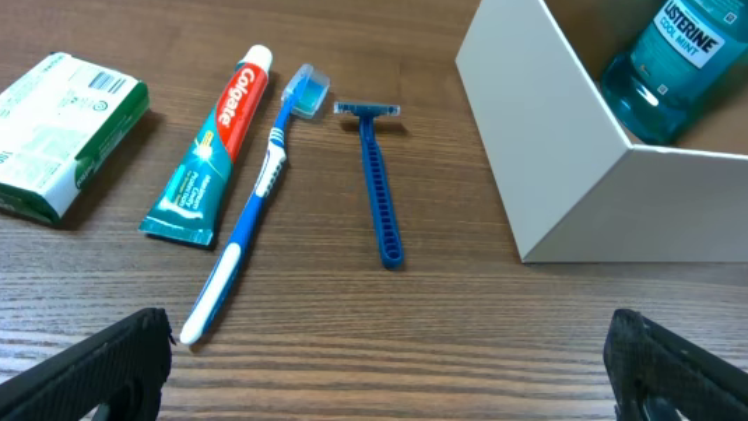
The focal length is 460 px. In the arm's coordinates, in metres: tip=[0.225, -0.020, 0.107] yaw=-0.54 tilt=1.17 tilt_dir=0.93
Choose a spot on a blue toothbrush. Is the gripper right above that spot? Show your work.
Blue toothbrush: pixel (308, 87)
Spot straight below the gripper: below the image
Gap right in the image: about -0.029 m
Gap up in the image: about 0.197 m
Image right, in the arm's axes = (cos(yaw), sin(yaw)) = (cos(-0.54), sin(-0.54)) = (0.858, -0.514)
Image up, in the arm's axes = (-sin(yaw), cos(yaw)) = (0.514, 0.858)
Move = gap right * image right + gap up * image up = -0.029 * (0.858, -0.514) + 0.197 * (0.514, 0.858) = (0.076, 0.184) m
New position = tip + move = (0.225, -0.020) + (0.076, 0.184) = (0.301, 0.164) m
Distance to move = sqrt(0.076^2 + 0.184^2) = 0.199 m
Lined up (within 0.02 m)? 0.199 >= 0.02, so no
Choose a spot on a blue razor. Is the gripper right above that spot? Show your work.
Blue razor: pixel (364, 111)
Spot straight below the gripper: below the image
Gap right in the image: about 0.008 m
Gap up in the image: about 0.182 m
Image right, in the arm's axes = (cos(yaw), sin(yaw)) = (cos(-0.54), sin(-0.54)) = (0.858, -0.514)
Image up, in the arm's axes = (-sin(yaw), cos(yaw)) = (0.514, 0.858)
Move = gap right * image right + gap up * image up = 0.008 * (0.858, -0.514) + 0.182 * (0.514, 0.858) = (0.100, 0.152) m
New position = tip + move = (0.225, -0.020) + (0.100, 0.152) = (0.325, 0.132) m
Distance to move = sqrt(0.100^2 + 0.152^2) = 0.182 m
Lined up (within 0.02 m)? 0.182 >= 0.02, so no
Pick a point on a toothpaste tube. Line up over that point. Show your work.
Toothpaste tube: pixel (181, 220)
Spot straight below the gripper: below the image
Gap right in the image: about -0.078 m
Gap up in the image: about 0.087 m
Image right, in the arm's axes = (cos(yaw), sin(yaw)) = (cos(-0.54), sin(-0.54)) = (0.858, -0.514)
Image up, in the arm's axes = (-sin(yaw), cos(yaw)) = (0.514, 0.858)
Move = gap right * image right + gap up * image up = -0.078 * (0.858, -0.514) + 0.087 * (0.514, 0.858) = (-0.022, 0.115) m
New position = tip + move = (0.225, -0.020) + (-0.022, 0.115) = (0.203, 0.095) m
Distance to move = sqrt((-0.022)^2 + 0.115^2) = 0.117 m
Lined up before moving (within 0.02 m)? 0.117 >= 0.02, so no
